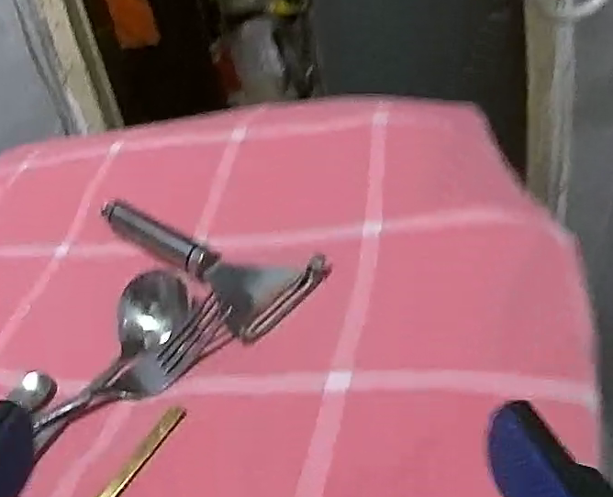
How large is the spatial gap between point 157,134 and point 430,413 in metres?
0.325

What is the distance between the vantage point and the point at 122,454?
0.703 feet

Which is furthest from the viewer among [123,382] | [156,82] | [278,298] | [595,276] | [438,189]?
[156,82]

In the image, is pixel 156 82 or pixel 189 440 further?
pixel 156 82

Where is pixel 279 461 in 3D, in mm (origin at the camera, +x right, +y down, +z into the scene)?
(-9, 77, 194)

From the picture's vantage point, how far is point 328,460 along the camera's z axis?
190mm

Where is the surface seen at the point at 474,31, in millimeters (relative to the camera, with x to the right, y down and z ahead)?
(357, -448, 1080)

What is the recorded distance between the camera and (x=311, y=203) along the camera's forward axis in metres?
0.329

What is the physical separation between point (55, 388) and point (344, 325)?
0.485 ft

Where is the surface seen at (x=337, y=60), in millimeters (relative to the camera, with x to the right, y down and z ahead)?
(68, -387, 1124)

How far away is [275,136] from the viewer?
38.8 centimetres

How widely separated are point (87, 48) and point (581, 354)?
816 mm

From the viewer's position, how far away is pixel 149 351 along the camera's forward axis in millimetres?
260

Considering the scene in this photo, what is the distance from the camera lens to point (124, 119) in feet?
2.982

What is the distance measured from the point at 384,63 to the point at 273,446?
104.8cm

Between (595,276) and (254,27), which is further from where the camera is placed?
(254,27)

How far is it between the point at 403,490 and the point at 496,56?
1121mm

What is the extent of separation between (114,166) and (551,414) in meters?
0.343

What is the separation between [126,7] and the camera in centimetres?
142.2

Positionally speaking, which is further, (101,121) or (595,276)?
(595,276)

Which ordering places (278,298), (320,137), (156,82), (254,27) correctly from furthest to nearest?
(254,27)
(156,82)
(320,137)
(278,298)

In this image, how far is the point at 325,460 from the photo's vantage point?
19.0 cm

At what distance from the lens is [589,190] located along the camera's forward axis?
857 millimetres
